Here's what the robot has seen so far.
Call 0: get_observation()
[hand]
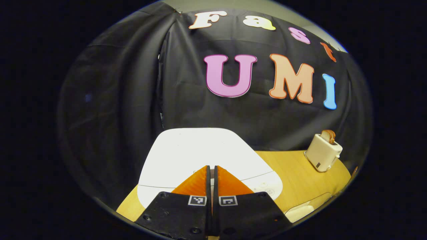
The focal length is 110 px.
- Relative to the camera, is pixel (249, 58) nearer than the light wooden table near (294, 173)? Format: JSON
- {"result": false}
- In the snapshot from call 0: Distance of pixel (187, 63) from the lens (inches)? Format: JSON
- {"result_in": 21.9}
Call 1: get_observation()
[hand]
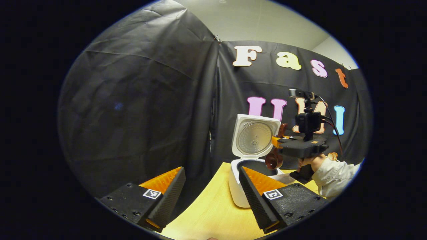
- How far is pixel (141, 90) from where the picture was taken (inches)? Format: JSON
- {"result_in": 11.6}
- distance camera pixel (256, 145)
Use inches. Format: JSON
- {"result_in": 19.7}
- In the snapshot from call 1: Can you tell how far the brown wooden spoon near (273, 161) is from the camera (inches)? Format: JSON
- {"result_in": 8.8}
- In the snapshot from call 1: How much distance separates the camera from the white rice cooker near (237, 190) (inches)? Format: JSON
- {"result_in": 12.0}
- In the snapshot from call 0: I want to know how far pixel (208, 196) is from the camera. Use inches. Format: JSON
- {"result_in": 2.8}
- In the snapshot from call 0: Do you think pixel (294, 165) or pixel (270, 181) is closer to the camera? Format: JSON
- {"result": "pixel (270, 181)"}
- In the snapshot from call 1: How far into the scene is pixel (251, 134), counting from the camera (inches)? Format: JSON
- {"result_in": 19.0}
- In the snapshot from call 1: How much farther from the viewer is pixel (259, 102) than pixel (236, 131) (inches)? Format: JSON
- {"result_in": 12.4}
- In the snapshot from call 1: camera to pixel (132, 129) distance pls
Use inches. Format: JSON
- {"result_in": 11.1}
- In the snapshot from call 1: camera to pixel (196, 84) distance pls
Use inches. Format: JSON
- {"result_in": 24.1}
